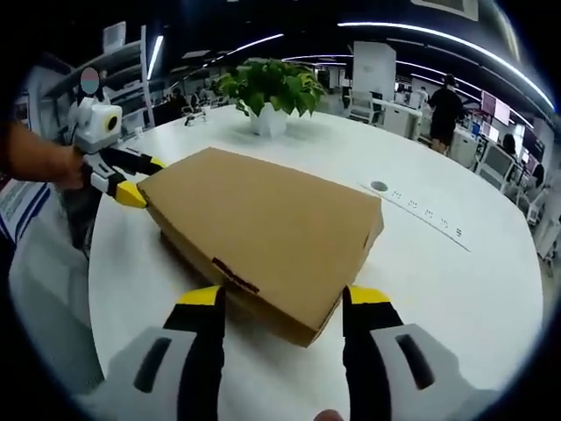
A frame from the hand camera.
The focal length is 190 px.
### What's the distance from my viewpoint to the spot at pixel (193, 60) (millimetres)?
4367 mm

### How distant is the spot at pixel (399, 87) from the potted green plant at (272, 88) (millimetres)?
6034 mm

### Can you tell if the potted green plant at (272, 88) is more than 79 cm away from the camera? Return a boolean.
false

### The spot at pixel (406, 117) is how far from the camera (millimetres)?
2067 mm

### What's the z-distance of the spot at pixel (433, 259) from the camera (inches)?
8.1 in

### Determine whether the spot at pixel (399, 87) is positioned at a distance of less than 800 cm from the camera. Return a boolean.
true

